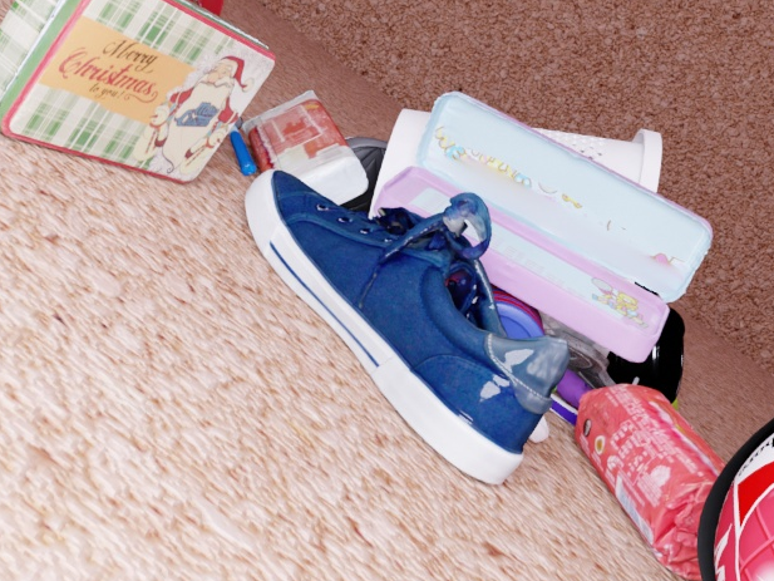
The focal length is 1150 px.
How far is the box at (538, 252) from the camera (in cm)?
79.5
